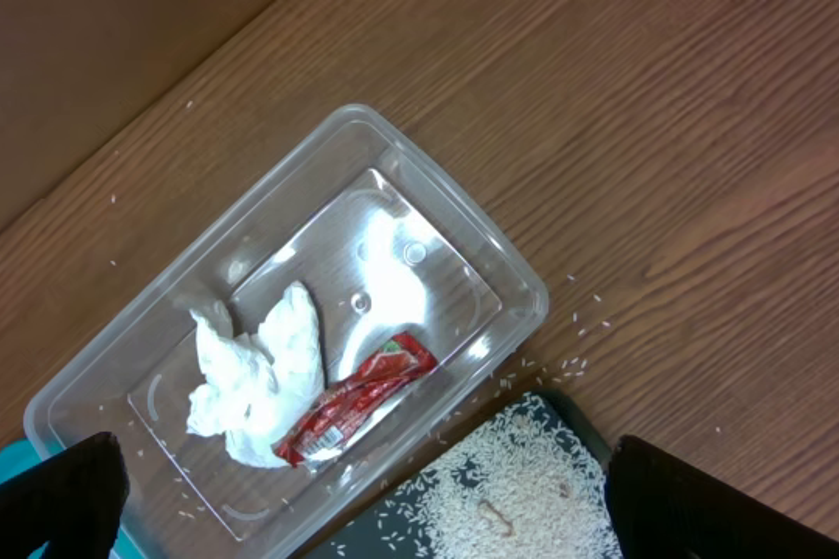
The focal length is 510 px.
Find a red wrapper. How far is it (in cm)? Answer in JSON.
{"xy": [401, 362], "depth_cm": 38.8}
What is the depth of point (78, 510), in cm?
8.0
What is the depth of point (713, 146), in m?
0.400
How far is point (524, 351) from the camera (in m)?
0.400
